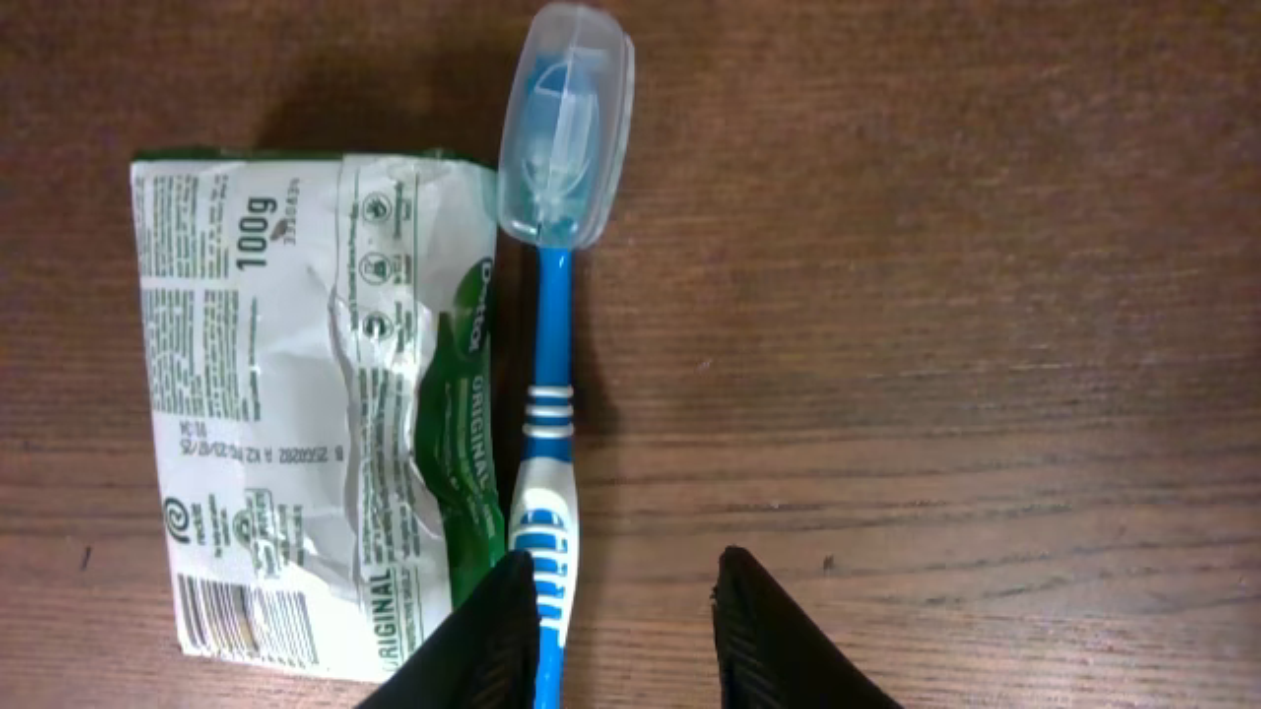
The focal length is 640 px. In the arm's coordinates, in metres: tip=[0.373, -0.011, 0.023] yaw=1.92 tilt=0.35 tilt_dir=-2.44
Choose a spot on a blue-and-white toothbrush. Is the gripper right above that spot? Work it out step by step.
Blue-and-white toothbrush: pixel (566, 125)
Where the gripper would land: (647, 509)
Error right in the picture ≈ -0.012 m
Error up in the picture ≈ 0.068 m
Picture right, in the arm's axes = (cos(yaw), sin(yaw)) = (cos(1.92), sin(1.92)) = (-0.342, 0.940)
Picture up, in the arm's axes = (-sin(yaw), cos(yaw)) = (-0.940, -0.342)
Move = error right × picture right + error up × picture up = -0.012 × (-0.342, 0.940) + 0.068 × (-0.940, -0.342) = (-0.060, -0.035) m
New position = tip + move = (0.373, -0.011) + (-0.060, -0.035) = (0.313, -0.046) m
Distance to move = √((-0.060)² + (-0.035)²) = 0.069 m
Lined up (within 0.02 m)? 0.069 ≥ 0.02, so no
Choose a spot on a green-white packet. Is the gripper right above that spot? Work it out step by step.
Green-white packet: pixel (318, 257)
Where the gripper would land: (647, 509)
Error right in the picture ≈ -0.047 m
Error up in the picture ≈ 0.047 m
Picture right, in the arm's axes = (cos(yaw), sin(yaw)) = (cos(1.92), sin(1.92)) = (-0.342, 0.940)
Picture up, in the arm's axes = (-sin(yaw), cos(yaw)) = (-0.940, -0.342)
Move = error right × picture right + error up × picture up = -0.047 × (-0.342, 0.940) + 0.047 × (-0.940, -0.342) = (-0.028, -0.060) m
New position = tip + move = (0.373, -0.011) + (-0.028, -0.060) = (0.345, -0.071) m
Distance to move = √((-0.028)² + (-0.060)²) = 0.066 m
Lined up (within 0.02 m)? 0.066 ≥ 0.02, so no
